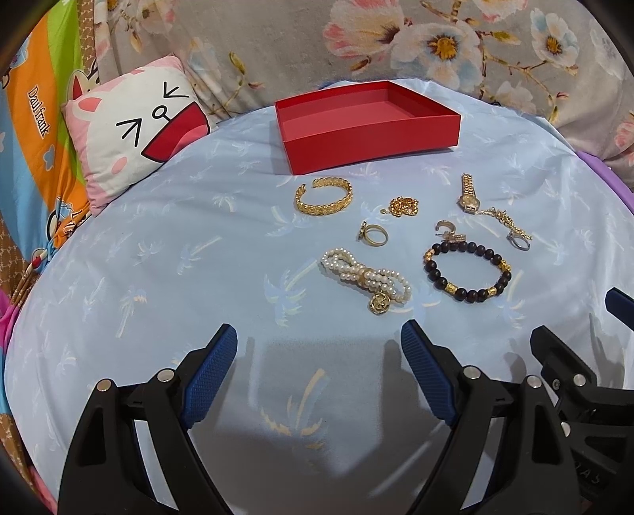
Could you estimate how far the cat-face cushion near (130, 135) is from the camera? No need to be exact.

352 mm

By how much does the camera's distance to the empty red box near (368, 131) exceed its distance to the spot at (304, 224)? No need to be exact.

40 mm

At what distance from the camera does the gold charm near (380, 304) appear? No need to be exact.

143 mm

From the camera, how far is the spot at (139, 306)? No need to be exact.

172 mm

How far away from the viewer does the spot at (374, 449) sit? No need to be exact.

89 mm

